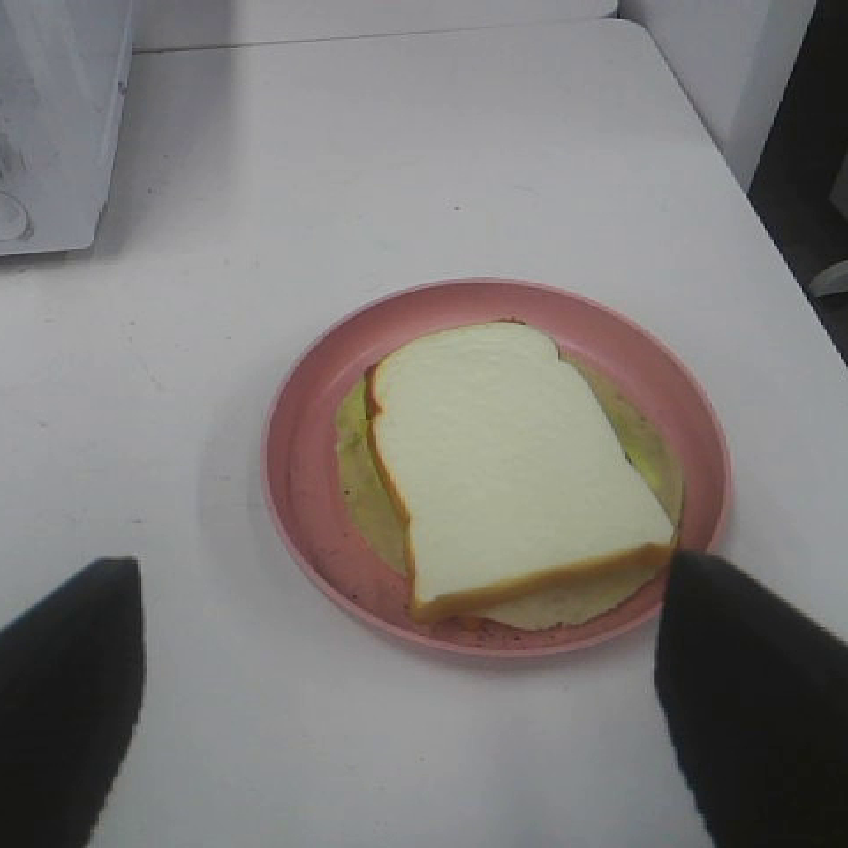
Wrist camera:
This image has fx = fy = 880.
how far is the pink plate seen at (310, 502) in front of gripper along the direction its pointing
26.2 cm.

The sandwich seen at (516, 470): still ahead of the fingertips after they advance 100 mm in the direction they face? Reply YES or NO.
YES.

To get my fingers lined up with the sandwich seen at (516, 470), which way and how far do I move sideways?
5.4 cm right.

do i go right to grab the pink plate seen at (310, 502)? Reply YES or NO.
NO.

